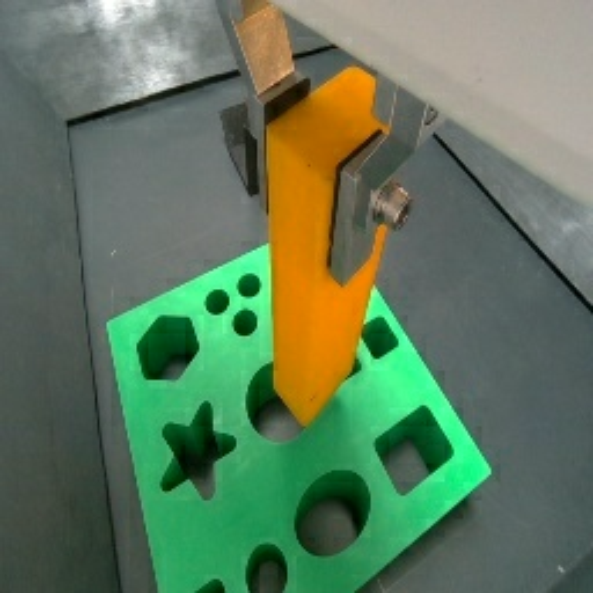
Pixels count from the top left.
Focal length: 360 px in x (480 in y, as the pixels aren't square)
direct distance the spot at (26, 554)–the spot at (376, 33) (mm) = 295
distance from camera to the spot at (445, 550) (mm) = 282
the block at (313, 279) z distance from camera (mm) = 144
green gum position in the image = not visible
